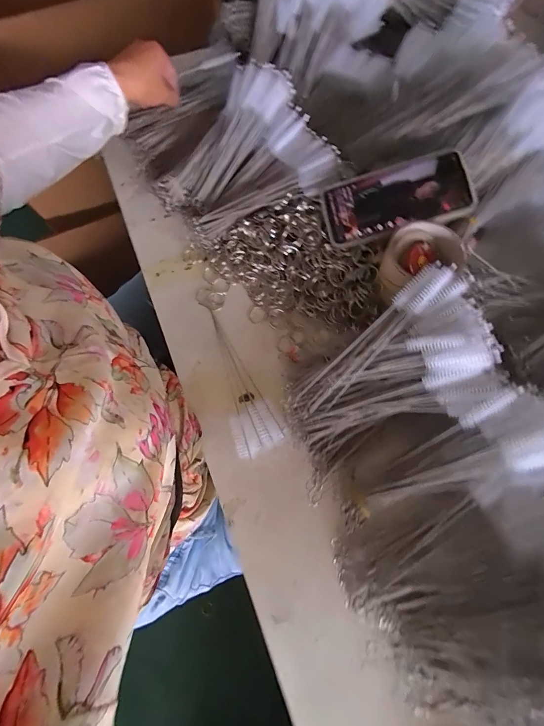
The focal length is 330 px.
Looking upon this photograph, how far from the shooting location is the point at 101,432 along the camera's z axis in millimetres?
205

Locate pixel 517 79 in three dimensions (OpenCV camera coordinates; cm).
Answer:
(26.3, -30.2, 33.0)

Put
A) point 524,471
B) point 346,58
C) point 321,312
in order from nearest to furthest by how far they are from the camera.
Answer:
point 524,471
point 321,312
point 346,58

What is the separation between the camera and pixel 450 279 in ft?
0.978

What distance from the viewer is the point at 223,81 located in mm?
517

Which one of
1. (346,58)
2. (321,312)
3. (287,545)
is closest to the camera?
(287,545)

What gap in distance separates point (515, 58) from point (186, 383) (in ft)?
1.684

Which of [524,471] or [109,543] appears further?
[524,471]

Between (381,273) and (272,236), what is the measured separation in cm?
14.5

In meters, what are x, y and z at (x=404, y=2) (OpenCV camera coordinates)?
(0.199, -0.538, 0.457)

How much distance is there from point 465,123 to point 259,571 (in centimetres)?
53.8

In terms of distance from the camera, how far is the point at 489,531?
0.308 meters

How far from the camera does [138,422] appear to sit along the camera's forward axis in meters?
0.231

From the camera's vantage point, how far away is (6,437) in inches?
6.08

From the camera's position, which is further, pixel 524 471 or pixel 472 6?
pixel 472 6

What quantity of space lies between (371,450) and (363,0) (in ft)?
2.109

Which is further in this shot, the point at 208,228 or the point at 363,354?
the point at 208,228

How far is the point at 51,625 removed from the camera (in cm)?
16.3

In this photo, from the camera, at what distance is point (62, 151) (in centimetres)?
38.5

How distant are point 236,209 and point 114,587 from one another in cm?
39.6

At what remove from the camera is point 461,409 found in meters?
0.300

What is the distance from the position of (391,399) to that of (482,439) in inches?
3.28

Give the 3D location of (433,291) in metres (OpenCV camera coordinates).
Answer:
(0.153, -0.069, 0.306)
